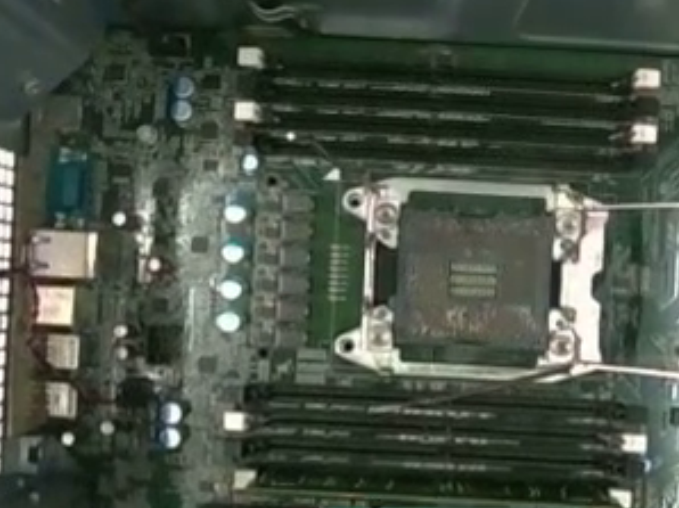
Along the camera's viewing axis, the spot at (415, 381) is 347 mm out.
The motherboard seen at (162, 256) has a depth from the camera of 357 mm.
The image puts the spot at (133, 242) at a depth of 357 mm.
The straight-line distance between the spot at (475, 463) and the motherboard seen at (162, 256) is 145 mm.
The distance of the spot at (133, 242) from the spot at (190, 55) is about 76 mm.
The distance between the camera and the spot at (194, 285) comes out to 355 mm.
